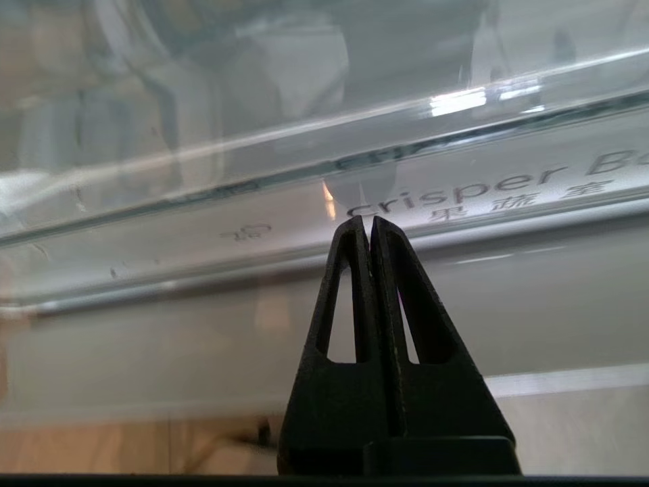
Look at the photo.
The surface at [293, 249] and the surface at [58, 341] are 15.9cm apart.
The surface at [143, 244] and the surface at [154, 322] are 5.6cm apart.
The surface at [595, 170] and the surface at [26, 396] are 31.8cm apart.
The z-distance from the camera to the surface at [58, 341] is 25.7cm.
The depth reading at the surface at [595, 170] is 16.5cm.
